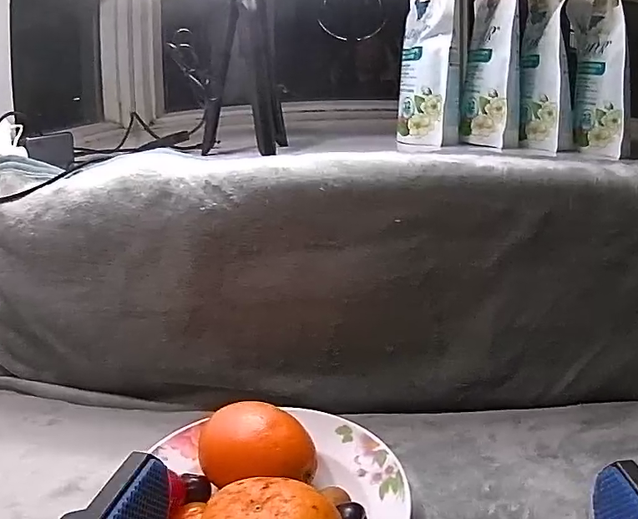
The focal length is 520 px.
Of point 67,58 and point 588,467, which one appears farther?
point 67,58

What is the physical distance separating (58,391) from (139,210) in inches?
8.27

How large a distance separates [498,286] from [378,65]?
879 millimetres

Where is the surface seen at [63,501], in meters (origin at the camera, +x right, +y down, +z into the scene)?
(-0.190, 0.166, 0.308)

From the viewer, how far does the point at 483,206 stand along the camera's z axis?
0.34 m

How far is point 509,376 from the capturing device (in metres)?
0.38

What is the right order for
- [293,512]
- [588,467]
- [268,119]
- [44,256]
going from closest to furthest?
[293,512] < [588,467] < [44,256] < [268,119]

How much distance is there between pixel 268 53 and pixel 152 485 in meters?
0.42

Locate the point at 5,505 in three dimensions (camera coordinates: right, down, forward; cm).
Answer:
(-24.3, 17.3, 30.1)

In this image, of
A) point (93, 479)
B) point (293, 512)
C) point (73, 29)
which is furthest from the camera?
point (73, 29)

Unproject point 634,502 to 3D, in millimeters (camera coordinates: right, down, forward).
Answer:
(64, 49, 82)

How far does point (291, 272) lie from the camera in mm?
371

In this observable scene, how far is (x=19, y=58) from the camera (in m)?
0.81

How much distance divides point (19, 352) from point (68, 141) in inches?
8.97

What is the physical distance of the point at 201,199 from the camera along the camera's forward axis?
1.196ft

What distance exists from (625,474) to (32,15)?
108.9cm

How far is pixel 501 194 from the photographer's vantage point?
34.1 centimetres

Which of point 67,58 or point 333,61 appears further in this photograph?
point 333,61

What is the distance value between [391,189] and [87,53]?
3.244ft

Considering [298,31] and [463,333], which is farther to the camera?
[298,31]

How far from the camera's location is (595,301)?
0.35 metres

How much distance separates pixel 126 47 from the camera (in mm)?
1055

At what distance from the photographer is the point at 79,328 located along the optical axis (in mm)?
405
